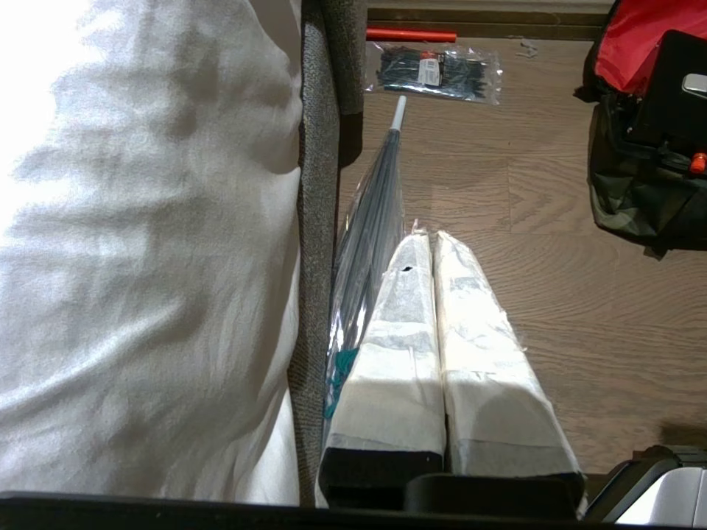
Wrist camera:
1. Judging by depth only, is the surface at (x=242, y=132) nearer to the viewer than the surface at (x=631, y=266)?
Yes.
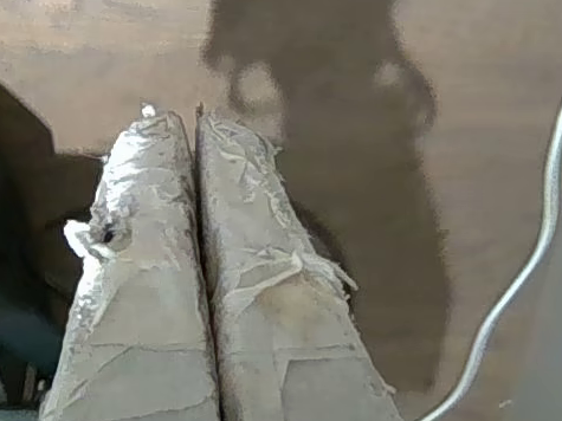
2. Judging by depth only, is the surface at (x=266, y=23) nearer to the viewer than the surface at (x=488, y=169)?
Yes.
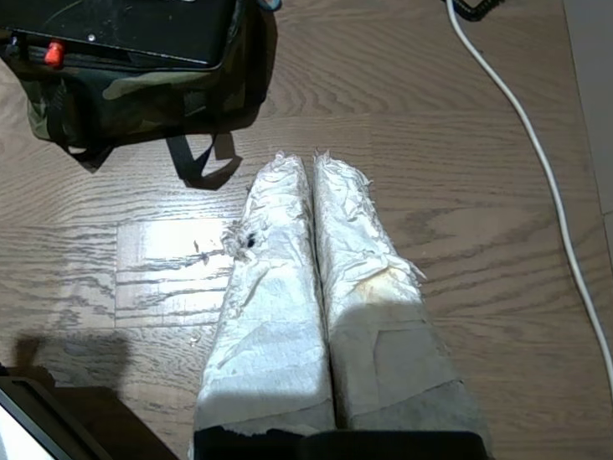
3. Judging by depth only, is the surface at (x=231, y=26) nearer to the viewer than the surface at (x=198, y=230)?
Yes.
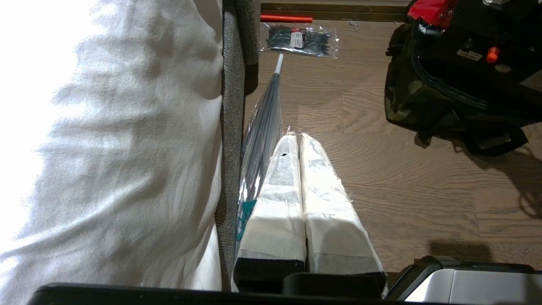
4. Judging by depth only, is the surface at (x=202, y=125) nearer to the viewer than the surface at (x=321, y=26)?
Yes.
